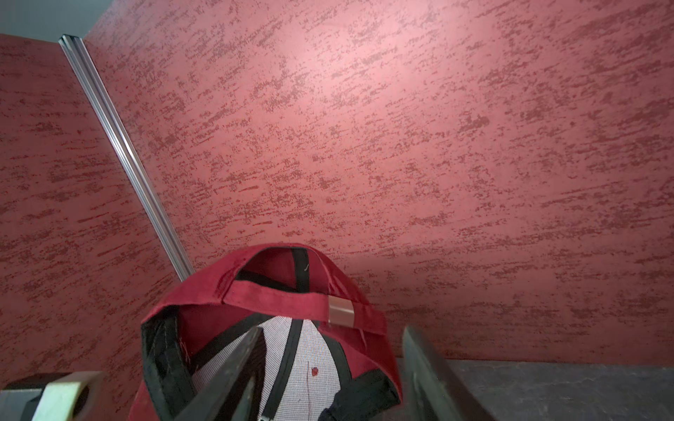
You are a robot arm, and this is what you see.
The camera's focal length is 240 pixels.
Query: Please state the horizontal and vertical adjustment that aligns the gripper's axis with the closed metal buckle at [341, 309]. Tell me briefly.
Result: You'd move 1 millimetre right and 54 millimetres down.
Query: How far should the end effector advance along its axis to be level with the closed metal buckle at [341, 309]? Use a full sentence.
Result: Only counting the approach direction, the closed metal buckle at [341, 309] is forward of the fingertip plane by 62 millimetres.
